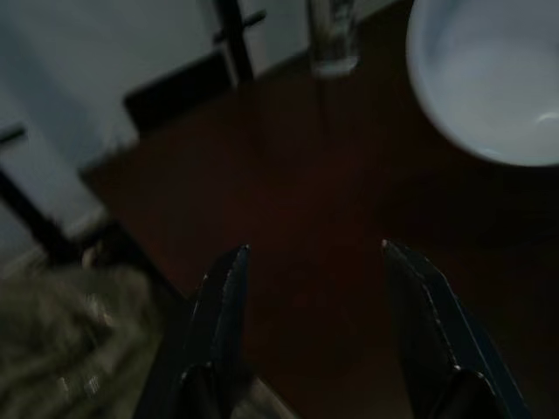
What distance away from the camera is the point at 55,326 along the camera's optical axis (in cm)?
66.2

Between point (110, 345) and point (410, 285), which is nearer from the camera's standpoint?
point (410, 285)

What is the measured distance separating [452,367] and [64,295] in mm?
790

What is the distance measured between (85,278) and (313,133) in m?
0.579

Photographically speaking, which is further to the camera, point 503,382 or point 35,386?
point 35,386

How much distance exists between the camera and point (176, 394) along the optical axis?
6.3 centimetres

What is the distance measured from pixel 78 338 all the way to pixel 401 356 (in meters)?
0.697

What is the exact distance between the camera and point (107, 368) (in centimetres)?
57.7

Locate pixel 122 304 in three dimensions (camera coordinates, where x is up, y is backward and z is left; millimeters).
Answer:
(-185, -677, 307)

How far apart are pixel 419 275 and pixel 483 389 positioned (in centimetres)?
2.7

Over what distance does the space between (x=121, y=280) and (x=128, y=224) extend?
41.5 cm

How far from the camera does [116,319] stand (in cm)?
65.0

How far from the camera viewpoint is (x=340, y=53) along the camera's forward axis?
517mm

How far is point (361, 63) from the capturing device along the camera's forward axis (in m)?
0.555

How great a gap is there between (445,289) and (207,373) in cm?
5.5

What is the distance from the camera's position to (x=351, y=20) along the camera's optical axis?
496 mm

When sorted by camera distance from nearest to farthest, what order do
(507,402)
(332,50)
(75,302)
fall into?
(507,402), (332,50), (75,302)

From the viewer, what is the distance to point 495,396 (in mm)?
63

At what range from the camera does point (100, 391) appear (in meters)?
0.564

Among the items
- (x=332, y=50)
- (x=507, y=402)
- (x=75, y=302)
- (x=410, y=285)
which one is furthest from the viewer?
(x=75, y=302)

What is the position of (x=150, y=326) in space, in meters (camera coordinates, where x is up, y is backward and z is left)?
(-0.218, -0.648, 0.243)

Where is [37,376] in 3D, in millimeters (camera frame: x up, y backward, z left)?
(-272, -570, 395)

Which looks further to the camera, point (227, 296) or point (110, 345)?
point (110, 345)
